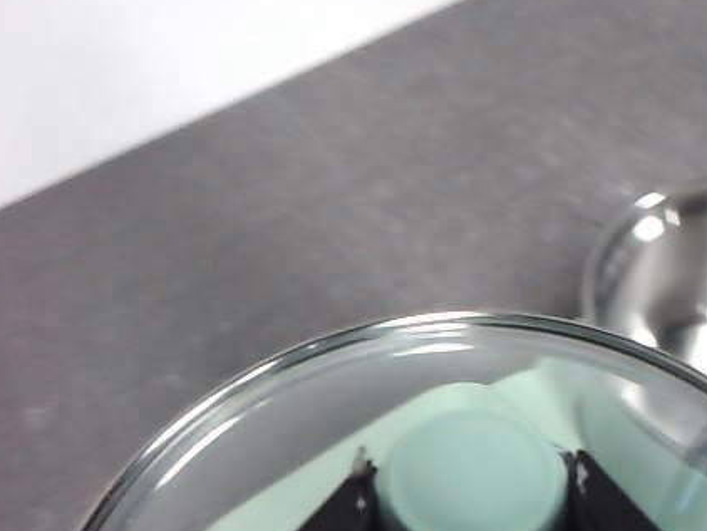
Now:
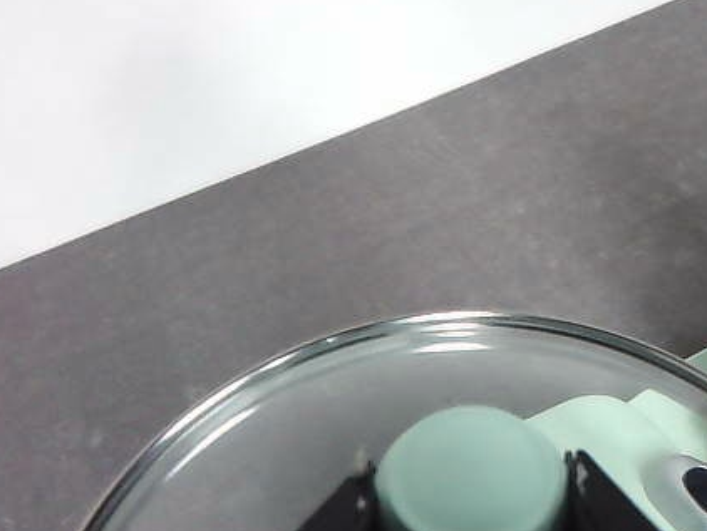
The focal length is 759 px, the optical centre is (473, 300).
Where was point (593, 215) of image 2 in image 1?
[460, 193]
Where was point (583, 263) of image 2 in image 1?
[451, 244]
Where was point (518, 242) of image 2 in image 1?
[383, 226]
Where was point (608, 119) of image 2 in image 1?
[473, 92]
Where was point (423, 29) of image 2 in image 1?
[269, 4]
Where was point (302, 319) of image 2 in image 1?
[153, 325]
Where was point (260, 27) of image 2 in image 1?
[82, 10]
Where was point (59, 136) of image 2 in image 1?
out of view
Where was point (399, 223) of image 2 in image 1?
[257, 214]
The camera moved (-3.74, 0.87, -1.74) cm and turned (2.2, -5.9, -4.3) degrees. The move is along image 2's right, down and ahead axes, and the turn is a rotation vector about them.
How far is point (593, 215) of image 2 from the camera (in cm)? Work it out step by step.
In image 1: (460, 193)
Lens distortion: small
Corrected for the turn = (460, 193) rotated by (-2.2, 5.9, 4.3) degrees = (545, 224)
Shift in x = 545 - 593 = -48 px
Pixels from centre = 545 - 473 = 72 px
Depth = (focal length * move right - pixels from centre * move ahead) / shift = (759 * (-3.74) - 72 * (-1.74)) / (-48) = (-2838.66 - (-125.28)) / (-48) = -2713.38 / (-48) = 56.5 cm
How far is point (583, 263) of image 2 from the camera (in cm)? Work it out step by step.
In image 1: (451, 244)
Lens distortion: small
Corrected for the turn = (451, 244) rotated by (-2.2, 5.9, 4.3) degrees = (532, 275)
Shift in x = 532 - 583 = -51 px
Pixels from centre = 532 - 473 = 59 px
Depth = (focal length * move right - pixels from centre * move ahead) / shift = (759 * (-3.74) - 59 * (-1.74)) / (-51) = (-2838.66 - (-102.66)) / (-51) = -2736 / (-51) = 53.6 cm
